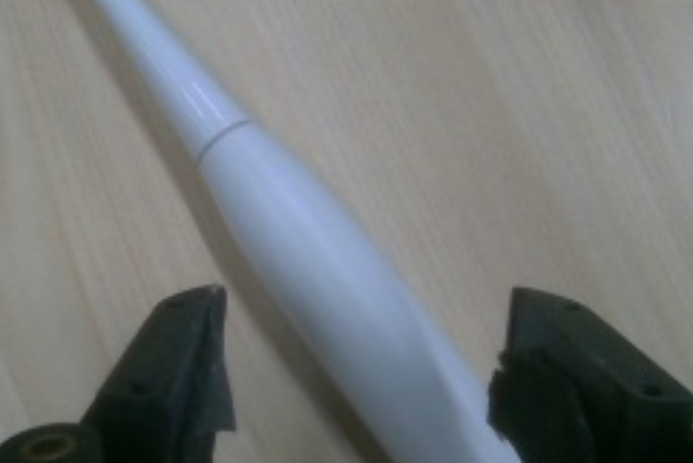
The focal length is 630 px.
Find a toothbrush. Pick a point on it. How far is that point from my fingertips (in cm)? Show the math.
Where the fingertips would meet: pixel (356, 326), depth ~ 11.2 cm
Toothbrush: pixel (386, 355), depth ~ 13.0 cm
Forward = object depth - fingertip depth = 13.0 - 11.2 = 1.8 cm
Right of the fingertips ~ 0.8 cm
Down from the fingertips ~ 0.7 cm
Total distance = sqrt(forward**2 + right**2 + down**2) = sqrt(1.8**2 + 0.8**2 + 0.7**2) = 2.1 cm
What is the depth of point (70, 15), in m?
0.15
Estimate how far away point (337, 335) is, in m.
0.13
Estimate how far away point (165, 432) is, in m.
0.07
